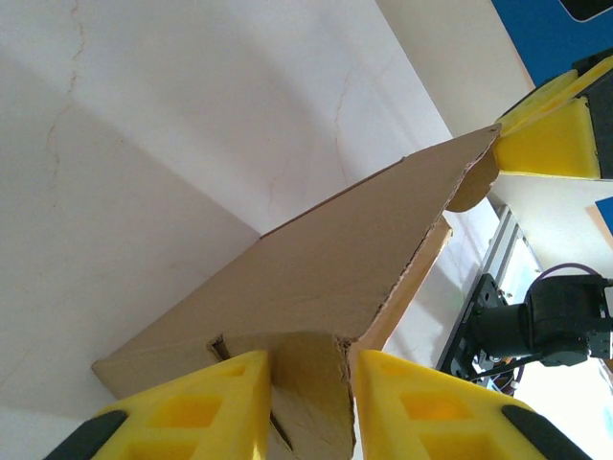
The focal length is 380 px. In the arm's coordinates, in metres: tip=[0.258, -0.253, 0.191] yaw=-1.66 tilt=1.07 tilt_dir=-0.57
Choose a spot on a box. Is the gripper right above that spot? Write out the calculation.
Box: at (322, 289)
Spot straight below the gripper: (120, 391)
Offset right in the picture ≈ 0.003 m
Offset up in the picture ≈ 0.021 m
Picture right, in the arm's axes = (cos(yaw), sin(yaw)) = (cos(-1.66), sin(-1.66)) = (-0.089, -0.996)
Picture up, in the arm's axes = (-sin(yaw), cos(yaw)) = (0.996, -0.089)
Move = offset right * picture right + offset up * picture up = 0.003 * (-0.089, -0.996) + 0.021 * (0.996, -0.089) = (0.021, -0.005) m
New position = tip + move = (0.258, -0.253) + (0.021, -0.005) = (0.279, -0.258) m
Distance to move = sqrt(0.021^2 + (-0.005)^2) = 0.022 m
Lined up (within 0.02 m)? 0.022 >= 0.02, so no
